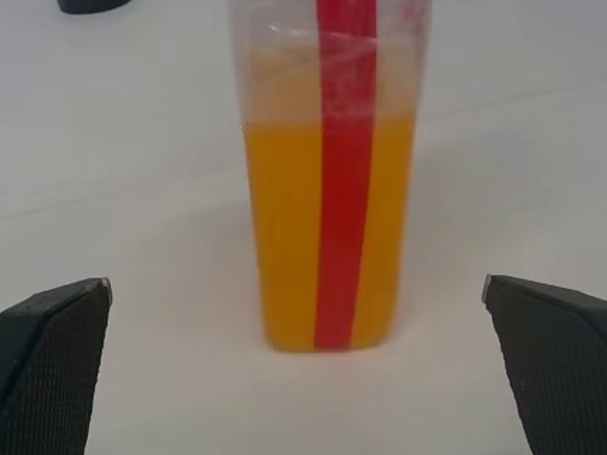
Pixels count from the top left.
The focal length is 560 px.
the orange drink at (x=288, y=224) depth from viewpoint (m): 0.15
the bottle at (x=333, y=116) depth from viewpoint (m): 0.13
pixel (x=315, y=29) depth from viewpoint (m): 0.12
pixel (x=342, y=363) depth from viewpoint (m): 0.17
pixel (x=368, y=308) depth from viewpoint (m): 0.17
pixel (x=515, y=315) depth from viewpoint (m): 0.10
